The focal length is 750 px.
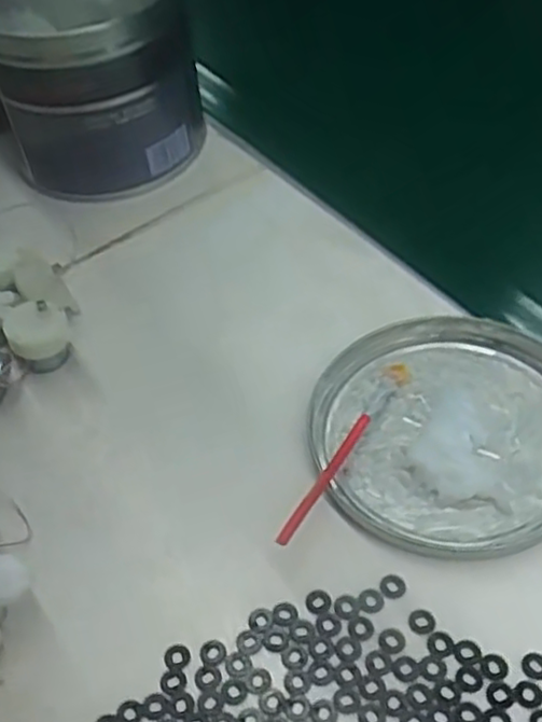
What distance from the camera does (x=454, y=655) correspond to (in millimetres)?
283

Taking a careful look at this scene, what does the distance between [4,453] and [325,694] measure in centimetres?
19.5

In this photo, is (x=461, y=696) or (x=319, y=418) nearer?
(x=461, y=696)

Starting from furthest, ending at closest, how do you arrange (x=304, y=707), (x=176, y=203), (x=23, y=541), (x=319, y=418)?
(x=176, y=203)
(x=319, y=418)
(x=23, y=541)
(x=304, y=707)

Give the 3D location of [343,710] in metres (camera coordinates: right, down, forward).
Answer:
(0.028, 0.133, 0.271)

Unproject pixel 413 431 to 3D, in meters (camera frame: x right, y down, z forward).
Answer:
(0.068, 0.034, 0.359)

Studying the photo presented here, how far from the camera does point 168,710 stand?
274 mm

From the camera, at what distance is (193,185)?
505 mm

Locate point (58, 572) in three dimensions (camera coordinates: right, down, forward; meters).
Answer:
(-0.094, 0.093, 0.318)

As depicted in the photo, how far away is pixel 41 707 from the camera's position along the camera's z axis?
0.907ft

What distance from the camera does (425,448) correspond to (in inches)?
13.42

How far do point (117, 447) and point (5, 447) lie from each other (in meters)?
0.056

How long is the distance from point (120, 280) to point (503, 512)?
248mm

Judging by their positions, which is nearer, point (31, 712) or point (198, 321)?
point (31, 712)

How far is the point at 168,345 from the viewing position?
0.402m

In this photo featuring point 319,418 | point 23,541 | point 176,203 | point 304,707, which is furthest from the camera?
point 176,203

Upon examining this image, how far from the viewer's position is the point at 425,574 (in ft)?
1.014

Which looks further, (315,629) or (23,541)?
(23,541)

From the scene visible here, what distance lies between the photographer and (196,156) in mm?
518

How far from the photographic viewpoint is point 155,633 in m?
0.297

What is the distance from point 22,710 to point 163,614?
0.219 ft

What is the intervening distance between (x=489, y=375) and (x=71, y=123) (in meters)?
0.280

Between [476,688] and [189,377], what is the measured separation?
0.204 metres
